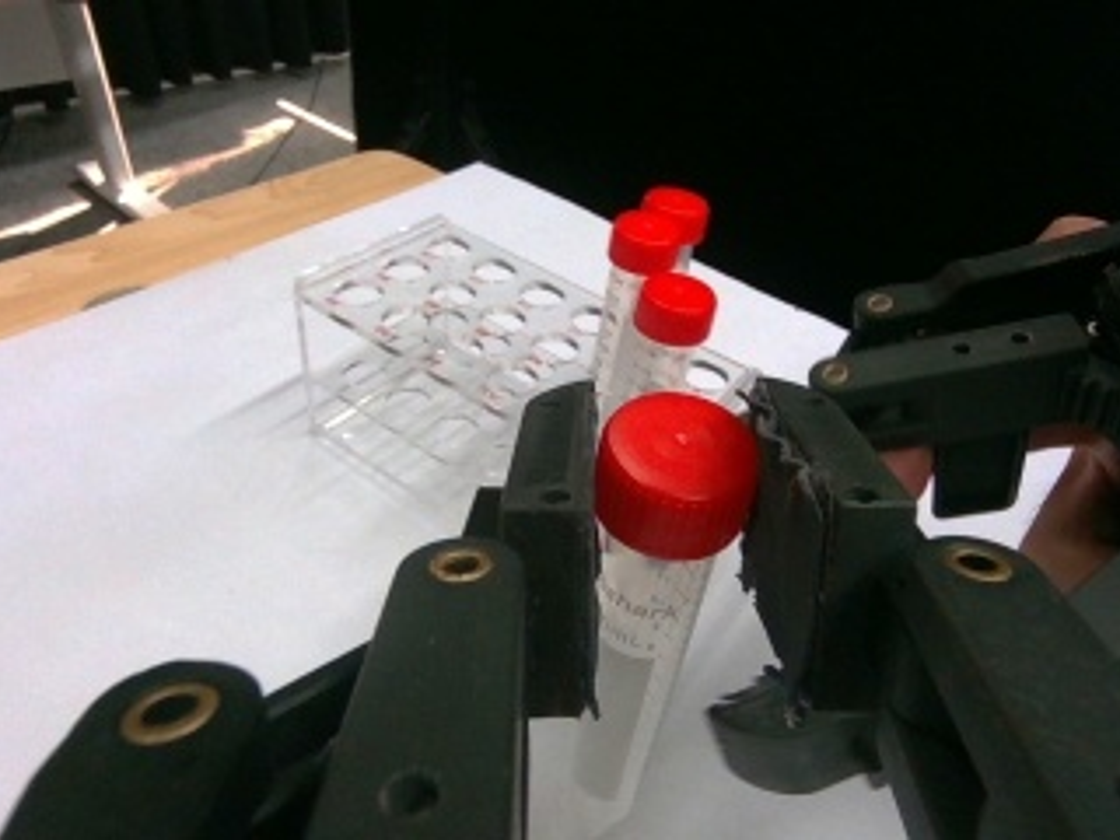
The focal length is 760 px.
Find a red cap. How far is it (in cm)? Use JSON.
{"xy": [670, 316], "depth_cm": 19.3}
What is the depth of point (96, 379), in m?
0.321
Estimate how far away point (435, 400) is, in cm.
33.4
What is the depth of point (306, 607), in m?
0.256
